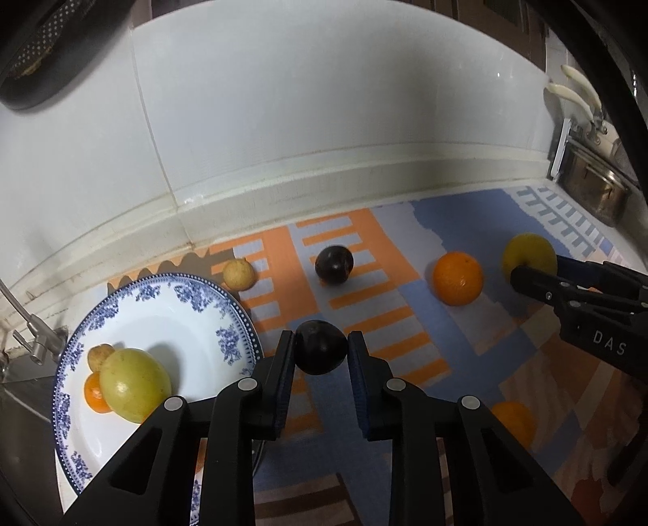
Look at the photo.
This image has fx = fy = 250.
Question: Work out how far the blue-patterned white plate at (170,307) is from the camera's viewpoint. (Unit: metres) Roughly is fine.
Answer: 0.17

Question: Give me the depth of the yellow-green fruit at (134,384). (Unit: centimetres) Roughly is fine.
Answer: 10

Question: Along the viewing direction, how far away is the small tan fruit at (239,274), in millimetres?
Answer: 180

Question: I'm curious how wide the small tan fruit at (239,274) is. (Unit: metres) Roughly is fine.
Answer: 0.03

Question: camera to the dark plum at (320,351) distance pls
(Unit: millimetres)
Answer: 109

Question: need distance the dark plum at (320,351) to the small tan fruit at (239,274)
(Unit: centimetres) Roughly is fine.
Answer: 10

